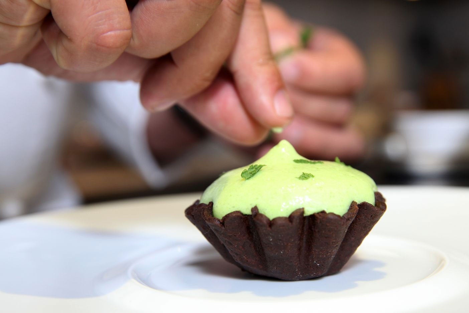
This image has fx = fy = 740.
est. length of the small green herb leaf at (x=307, y=161): 10 mm.
the small green herb leaf at (x=307, y=161) distance from viewpoint: 250 mm.
longest extent of the green mousse: 54 mm.
